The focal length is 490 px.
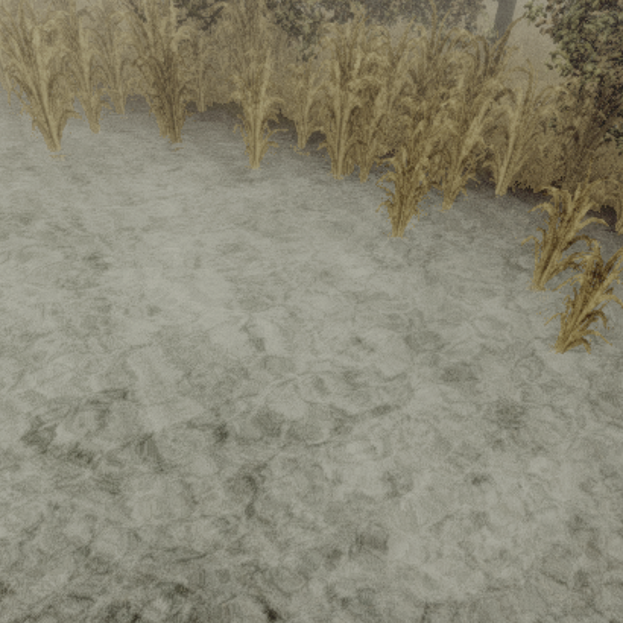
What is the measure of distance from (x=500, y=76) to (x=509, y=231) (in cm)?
244

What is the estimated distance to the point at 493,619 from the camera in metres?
2.77

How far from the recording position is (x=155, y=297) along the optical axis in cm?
493

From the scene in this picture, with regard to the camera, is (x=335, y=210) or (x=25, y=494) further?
(x=335, y=210)

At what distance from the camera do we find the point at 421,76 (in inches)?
283

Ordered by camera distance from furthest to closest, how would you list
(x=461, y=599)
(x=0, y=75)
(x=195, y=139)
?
(x=0, y=75)
(x=195, y=139)
(x=461, y=599)

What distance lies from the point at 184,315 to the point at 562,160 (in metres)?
5.85

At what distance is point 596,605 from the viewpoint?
286cm

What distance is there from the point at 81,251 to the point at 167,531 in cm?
351

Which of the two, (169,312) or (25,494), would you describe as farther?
(169,312)

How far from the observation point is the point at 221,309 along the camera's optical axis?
484 cm

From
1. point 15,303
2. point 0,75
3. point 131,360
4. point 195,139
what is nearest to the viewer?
point 131,360

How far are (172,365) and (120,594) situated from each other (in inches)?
72.8

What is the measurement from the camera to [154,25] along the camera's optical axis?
22.4 feet

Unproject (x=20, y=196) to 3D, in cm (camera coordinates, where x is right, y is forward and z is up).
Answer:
(-363, 627, 142)

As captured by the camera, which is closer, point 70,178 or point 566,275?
point 566,275

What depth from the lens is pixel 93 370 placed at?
4138 millimetres

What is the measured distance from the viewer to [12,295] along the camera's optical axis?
15.8 ft

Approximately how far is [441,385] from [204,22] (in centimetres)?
773

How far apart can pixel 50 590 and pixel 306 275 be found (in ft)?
11.6

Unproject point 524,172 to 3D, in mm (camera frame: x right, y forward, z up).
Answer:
(3084, 6993, 1989)

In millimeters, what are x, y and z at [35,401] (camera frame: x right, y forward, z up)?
(-2157, 3860, -717)

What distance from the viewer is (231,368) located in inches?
167
